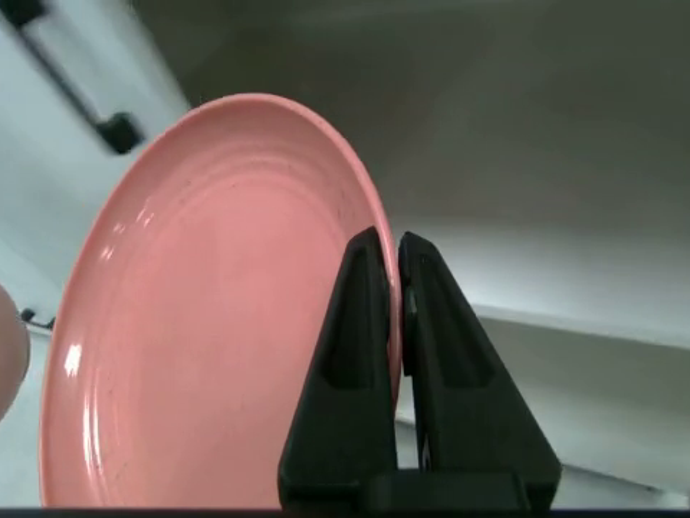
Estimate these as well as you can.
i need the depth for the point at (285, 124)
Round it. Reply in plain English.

The distance between the camera and the point at (285, 124) comes out to 0.15 m.

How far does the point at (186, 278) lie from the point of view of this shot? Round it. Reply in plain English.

The depth of the point at (186, 278) is 0.18 m.

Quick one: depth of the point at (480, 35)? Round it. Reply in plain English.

The point at (480, 35) has a depth from the camera of 0.59 m.

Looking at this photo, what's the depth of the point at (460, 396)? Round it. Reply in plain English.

Measured from the camera, the point at (460, 396) is 0.08 m away.

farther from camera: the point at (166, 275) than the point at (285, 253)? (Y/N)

Y

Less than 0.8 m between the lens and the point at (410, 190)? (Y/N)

Y

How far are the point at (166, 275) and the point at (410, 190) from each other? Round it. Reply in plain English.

The estimated distance from the point at (410, 190) to the point at (166, 275) is 0.30 m.

